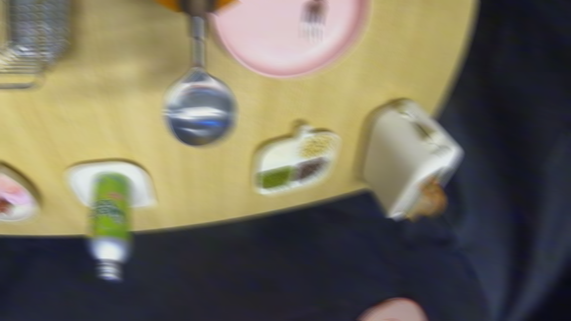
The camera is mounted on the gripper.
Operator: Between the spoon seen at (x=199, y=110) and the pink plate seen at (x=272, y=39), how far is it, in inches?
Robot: about 8.7 inches
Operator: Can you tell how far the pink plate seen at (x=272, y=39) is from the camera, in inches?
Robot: about 12.6 inches
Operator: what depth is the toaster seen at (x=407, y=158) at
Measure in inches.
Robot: about 18.5 inches
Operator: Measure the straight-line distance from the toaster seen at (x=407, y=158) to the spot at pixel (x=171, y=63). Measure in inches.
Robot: about 16.4 inches
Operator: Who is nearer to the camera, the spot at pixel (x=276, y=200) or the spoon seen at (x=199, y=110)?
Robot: the spoon seen at (x=199, y=110)
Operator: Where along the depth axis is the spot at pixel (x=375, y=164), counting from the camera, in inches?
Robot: about 23.0 inches
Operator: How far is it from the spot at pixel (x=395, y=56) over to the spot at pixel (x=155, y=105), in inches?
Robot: about 16.1 inches
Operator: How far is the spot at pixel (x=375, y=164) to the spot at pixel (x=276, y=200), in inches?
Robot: about 10.2 inches
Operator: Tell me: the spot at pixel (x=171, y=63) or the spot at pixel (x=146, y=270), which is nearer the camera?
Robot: the spot at pixel (x=171, y=63)
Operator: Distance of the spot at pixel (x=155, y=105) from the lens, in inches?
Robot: about 13.4 inches
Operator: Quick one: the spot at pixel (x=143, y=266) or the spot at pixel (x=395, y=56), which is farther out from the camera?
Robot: the spot at pixel (x=143, y=266)
